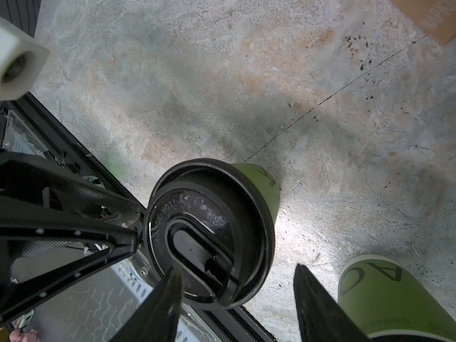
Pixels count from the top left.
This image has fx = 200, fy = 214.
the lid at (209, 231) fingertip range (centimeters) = 2.4
